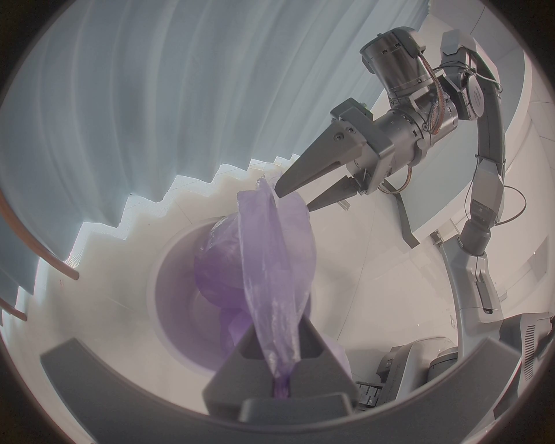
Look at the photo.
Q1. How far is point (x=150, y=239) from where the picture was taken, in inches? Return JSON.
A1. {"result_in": 14.9}

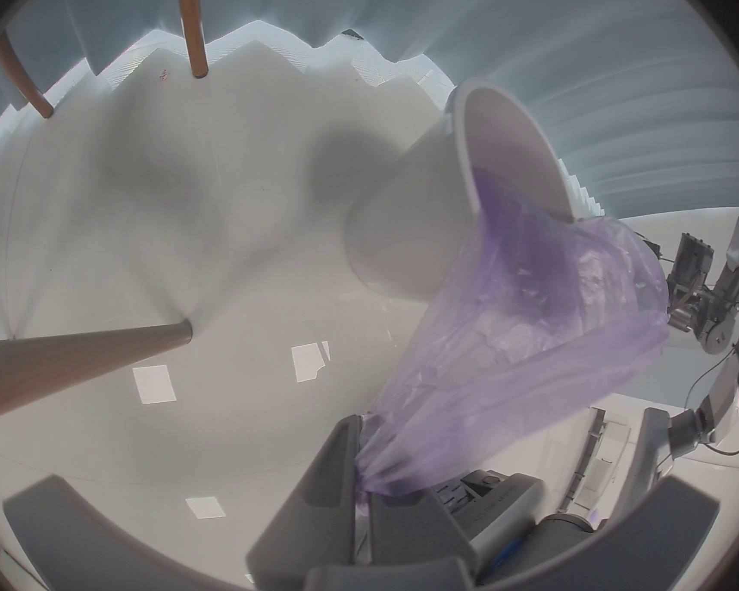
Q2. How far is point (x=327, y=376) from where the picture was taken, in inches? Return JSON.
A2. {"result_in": 12.8}

